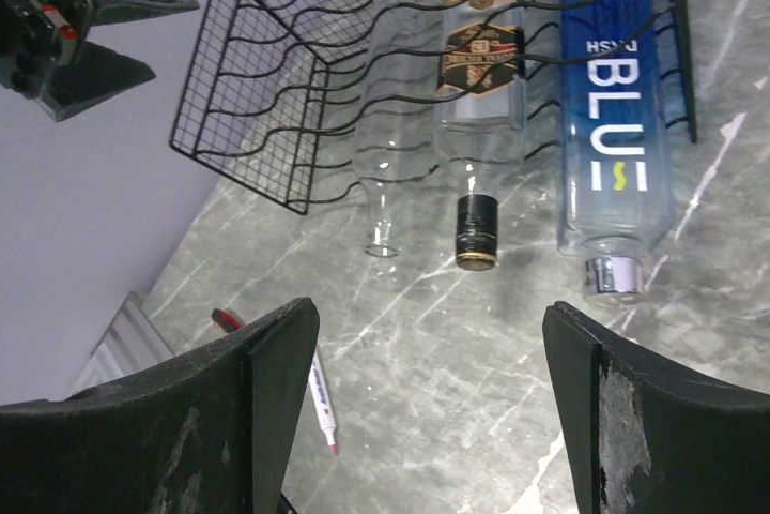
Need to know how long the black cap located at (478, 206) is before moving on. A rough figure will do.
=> 5 cm
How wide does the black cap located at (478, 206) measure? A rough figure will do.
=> 3 cm
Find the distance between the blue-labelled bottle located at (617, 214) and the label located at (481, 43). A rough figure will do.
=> 16 cm
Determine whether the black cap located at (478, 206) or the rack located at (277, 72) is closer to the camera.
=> the black cap
